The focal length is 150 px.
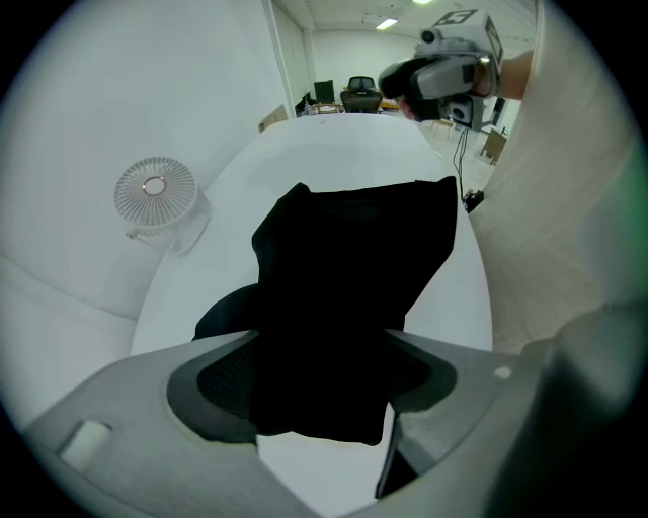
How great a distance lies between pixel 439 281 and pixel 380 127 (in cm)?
50.0

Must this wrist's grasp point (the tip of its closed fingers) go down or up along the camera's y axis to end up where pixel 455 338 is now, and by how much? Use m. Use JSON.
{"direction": "down", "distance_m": 0.043}

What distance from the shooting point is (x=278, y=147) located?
0.388 meters

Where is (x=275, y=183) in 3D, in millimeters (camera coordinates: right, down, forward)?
(-94, -154, 296)

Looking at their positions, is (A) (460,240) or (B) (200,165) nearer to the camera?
(A) (460,240)

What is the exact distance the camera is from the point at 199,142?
36.0 centimetres

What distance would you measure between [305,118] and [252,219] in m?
0.572

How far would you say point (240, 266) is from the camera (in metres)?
0.213

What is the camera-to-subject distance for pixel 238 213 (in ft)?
0.881

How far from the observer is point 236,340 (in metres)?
0.063

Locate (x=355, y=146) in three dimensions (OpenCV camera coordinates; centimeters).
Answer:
(8.9, -28.2, 33.4)

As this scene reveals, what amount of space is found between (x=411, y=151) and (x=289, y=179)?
0.312m

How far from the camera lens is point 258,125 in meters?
0.693

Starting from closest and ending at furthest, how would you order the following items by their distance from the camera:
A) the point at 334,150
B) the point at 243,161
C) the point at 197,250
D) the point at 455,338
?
1. the point at 455,338
2. the point at 197,250
3. the point at 334,150
4. the point at 243,161

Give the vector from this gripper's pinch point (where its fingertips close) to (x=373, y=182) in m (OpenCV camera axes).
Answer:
(0.089, -0.192, 0.151)

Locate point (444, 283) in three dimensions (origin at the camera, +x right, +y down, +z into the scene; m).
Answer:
(0.159, 0.035, 0.163)

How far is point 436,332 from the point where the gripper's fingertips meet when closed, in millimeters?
133

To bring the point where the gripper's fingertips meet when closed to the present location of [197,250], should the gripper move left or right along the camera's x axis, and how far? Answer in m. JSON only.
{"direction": "left", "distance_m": 0.240}

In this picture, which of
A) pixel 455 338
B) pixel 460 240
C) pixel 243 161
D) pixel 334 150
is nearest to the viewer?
pixel 455 338

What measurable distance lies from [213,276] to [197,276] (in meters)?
0.037

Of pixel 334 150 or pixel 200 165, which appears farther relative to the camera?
pixel 200 165

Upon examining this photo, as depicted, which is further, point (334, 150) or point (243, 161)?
point (243, 161)

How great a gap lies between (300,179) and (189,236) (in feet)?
0.836

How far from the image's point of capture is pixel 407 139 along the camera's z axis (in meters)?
0.338

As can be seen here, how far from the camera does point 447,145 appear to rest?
1.957 m

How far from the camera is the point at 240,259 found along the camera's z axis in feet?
0.718

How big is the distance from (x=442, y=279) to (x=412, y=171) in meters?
0.234
